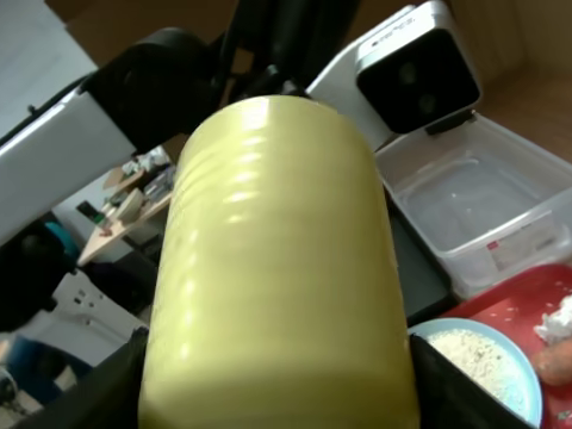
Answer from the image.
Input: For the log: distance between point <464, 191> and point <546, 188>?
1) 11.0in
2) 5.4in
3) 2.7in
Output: 2)
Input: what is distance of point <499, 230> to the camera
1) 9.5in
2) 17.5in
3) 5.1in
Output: 2)
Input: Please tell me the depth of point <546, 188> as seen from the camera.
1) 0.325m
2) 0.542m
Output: 2)
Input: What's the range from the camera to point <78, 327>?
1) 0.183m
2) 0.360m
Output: 2)
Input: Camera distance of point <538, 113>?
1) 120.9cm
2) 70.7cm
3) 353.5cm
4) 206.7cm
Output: 2)
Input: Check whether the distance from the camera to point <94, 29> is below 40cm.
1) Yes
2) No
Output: 2)
